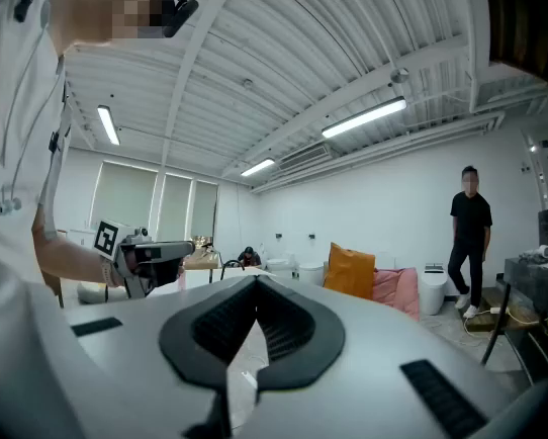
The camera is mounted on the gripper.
[request] Is the camera closer to the point at column 218, row 182 than to the point at column 356, row 196?
[reply] Nope
[request] Depth estimate for the point at column 155, row 237, please. In meters, please.
[reply] Roughly 3.31 m
[request] Give me the range from the camera to the point at column 212, row 71. In meters, please.
[reply] Roughly 1.22 m
[request] Not the pixel distance, the real one: how far is the point at column 189, row 159 from the point at column 155, row 237 (meters)?
[reply] Roughly 2.24 m
[request] Along the viewing direction, how far away is the point at column 290, row 264 (meters)?
[reply] Roughly 3.55 m
[request] What's the 3D distance the point at column 356, row 196 to the point at column 218, row 182 (meters)?
[reply] Roughly 3.78 m
[request] From where this photo was taken, how far away is the point at column 189, row 159 (meters)?
[reply] Roughly 3.40 m
[request] In the actual world, the point at column 337, row 202 is how far from the point at column 212, row 71 (meters)?
[reply] Roughly 3.16 m
